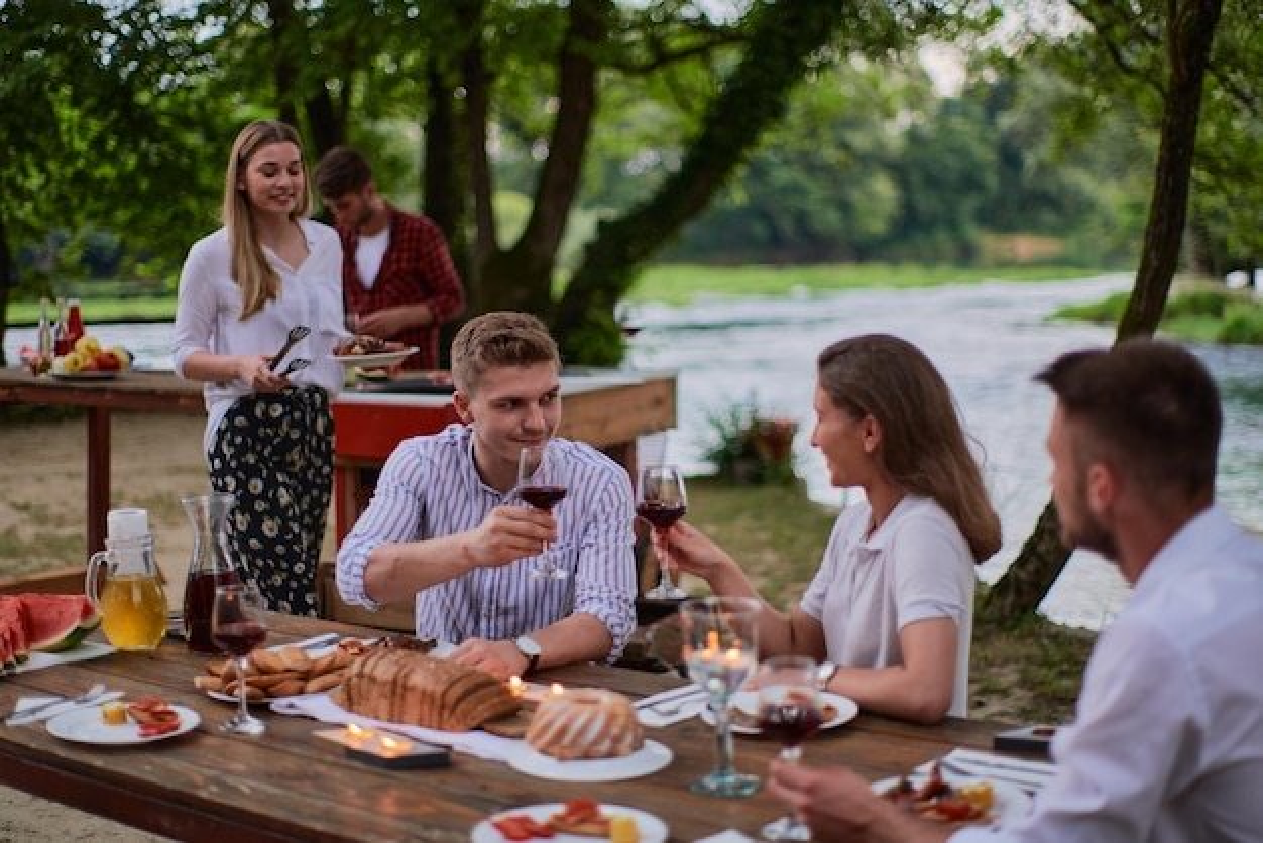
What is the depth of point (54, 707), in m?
2.881
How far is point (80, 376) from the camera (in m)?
6.695
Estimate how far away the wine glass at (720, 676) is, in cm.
232.2
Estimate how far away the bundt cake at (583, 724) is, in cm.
253.7
